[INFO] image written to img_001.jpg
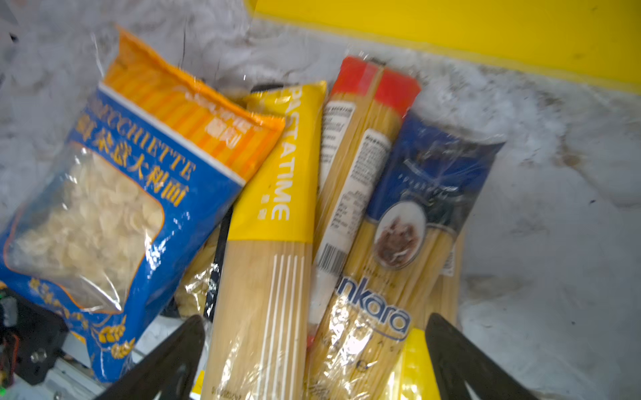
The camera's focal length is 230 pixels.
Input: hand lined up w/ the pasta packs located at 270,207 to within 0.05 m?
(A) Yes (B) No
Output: (A)
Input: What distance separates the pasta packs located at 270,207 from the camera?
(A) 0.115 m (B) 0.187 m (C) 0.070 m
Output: (B)
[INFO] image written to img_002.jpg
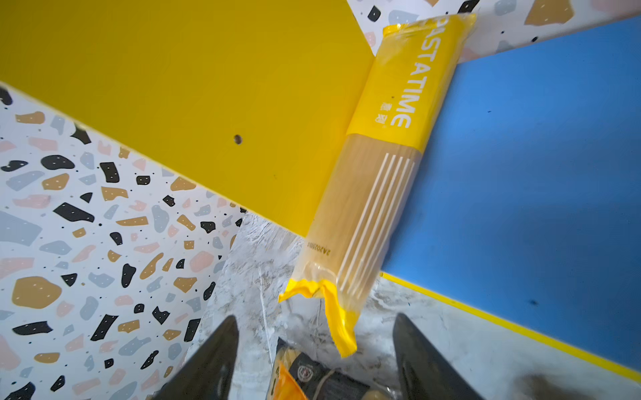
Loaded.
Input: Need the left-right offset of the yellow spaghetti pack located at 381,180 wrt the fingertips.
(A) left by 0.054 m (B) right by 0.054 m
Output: (B)
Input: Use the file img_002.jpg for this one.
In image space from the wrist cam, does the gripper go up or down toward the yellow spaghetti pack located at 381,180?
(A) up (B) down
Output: (A)
